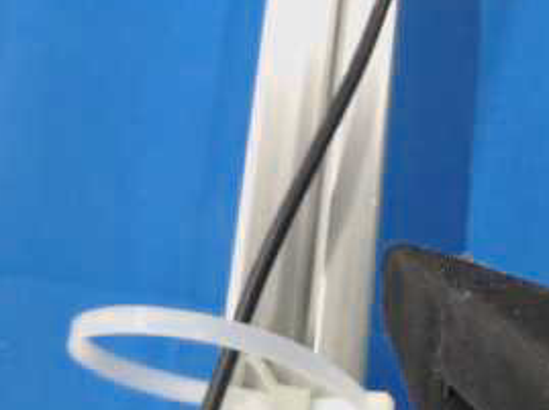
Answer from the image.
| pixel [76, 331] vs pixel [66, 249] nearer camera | pixel [76, 331] |
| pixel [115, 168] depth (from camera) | 0.315 m |
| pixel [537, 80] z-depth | 0.327 m |
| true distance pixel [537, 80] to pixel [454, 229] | 0.045 m |
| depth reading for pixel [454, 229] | 0.311 m |
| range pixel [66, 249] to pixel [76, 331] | 0.082 m |
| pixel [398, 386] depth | 0.295 m |
